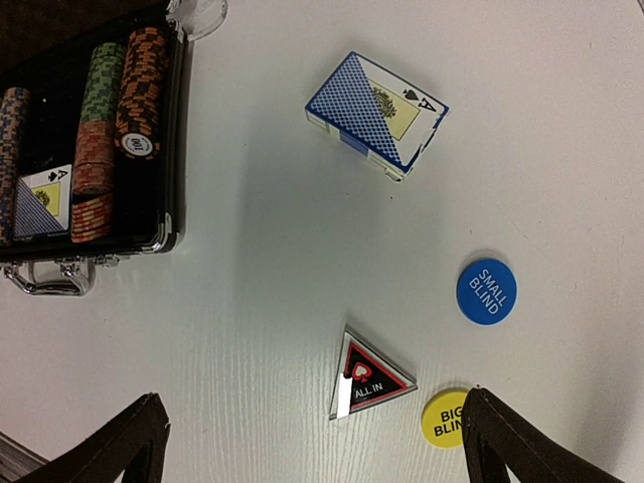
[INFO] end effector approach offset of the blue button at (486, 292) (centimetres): 13.3
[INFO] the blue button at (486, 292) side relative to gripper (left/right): right
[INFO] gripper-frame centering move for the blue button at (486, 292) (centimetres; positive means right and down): [13.1, 5.0]
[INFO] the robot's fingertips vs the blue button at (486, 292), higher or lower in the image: lower
